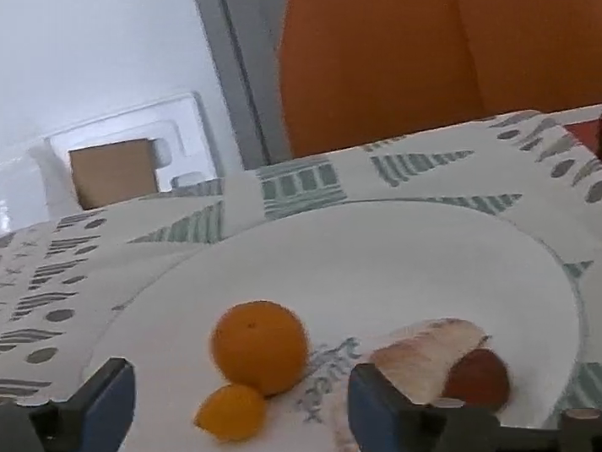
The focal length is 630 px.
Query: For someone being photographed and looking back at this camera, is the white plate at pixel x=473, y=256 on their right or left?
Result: left
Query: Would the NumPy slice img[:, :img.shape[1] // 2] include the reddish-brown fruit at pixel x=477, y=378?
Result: no
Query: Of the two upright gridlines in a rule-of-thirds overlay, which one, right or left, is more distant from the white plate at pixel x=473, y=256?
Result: left
